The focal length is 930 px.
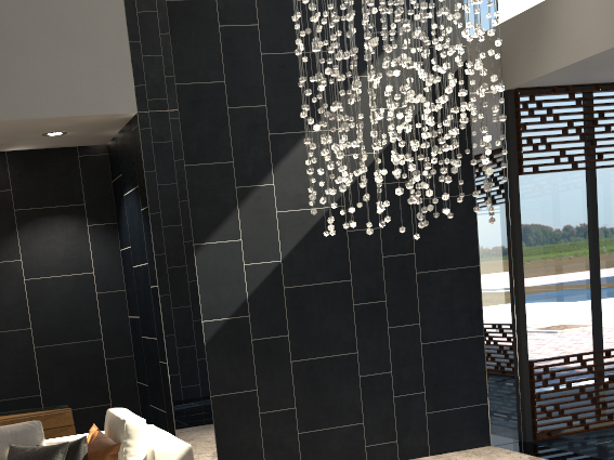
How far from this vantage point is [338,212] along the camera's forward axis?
7315mm

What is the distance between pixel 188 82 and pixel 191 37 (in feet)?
1.01

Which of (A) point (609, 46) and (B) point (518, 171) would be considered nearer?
(A) point (609, 46)

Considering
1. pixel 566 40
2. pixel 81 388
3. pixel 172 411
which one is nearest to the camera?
pixel 172 411

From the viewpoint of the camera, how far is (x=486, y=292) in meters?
7.74

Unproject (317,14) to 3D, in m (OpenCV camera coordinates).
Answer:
(0.05, -1.35, 6.56)

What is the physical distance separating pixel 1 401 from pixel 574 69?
5.09 meters

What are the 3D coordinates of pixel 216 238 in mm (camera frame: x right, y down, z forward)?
(-664, 66, 6948)

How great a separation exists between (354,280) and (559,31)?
2.22m

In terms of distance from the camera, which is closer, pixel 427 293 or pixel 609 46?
pixel 609 46

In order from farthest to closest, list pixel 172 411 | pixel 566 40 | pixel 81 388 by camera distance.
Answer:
pixel 81 388 → pixel 566 40 → pixel 172 411

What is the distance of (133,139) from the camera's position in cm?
701

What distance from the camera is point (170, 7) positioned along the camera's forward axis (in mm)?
6967

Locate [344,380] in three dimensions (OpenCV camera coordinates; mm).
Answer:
(301, 1155, 7234)

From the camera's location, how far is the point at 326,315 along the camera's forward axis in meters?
7.22

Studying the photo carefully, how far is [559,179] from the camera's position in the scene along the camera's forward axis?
8.04 m

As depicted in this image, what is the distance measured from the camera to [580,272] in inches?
317

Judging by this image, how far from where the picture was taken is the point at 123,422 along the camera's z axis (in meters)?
5.13

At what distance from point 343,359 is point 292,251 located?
36.3 inches

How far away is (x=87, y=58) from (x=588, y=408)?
16.1 ft

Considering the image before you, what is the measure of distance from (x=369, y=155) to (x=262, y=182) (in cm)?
89

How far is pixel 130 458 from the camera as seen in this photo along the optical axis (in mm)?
5100

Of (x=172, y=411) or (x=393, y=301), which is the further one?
(x=393, y=301)
